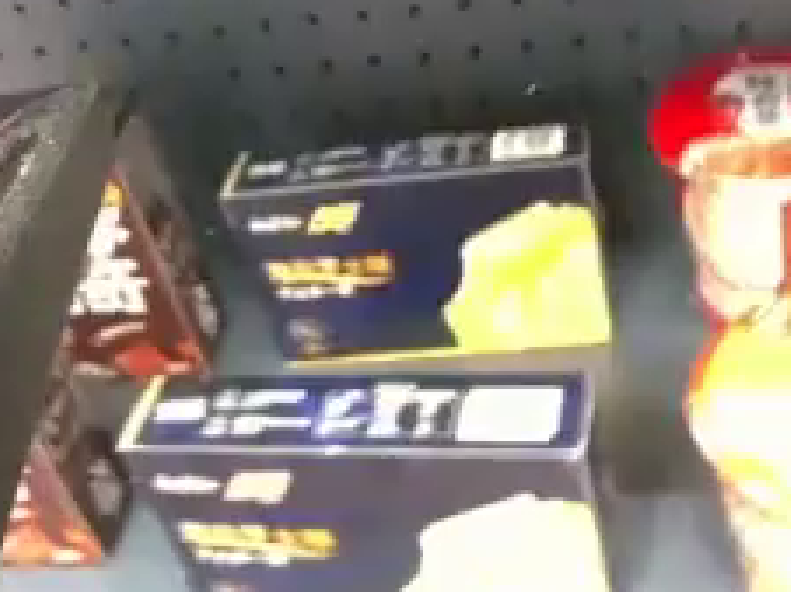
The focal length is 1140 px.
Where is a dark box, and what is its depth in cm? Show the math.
Pixel: (421, 250)
Opposite edges: (251, 262), (596, 232)
Size in the image = sqrt((596 - 251)^2 + (262 - 232)^2) = 346 px
Physical size ≈ 15.3 cm
Depth = focal length * physical size / size in the image = 1140 * 15.3 / 346 = 50.4 cm
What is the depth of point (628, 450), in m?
0.48
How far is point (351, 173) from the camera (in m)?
0.49
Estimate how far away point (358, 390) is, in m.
0.38
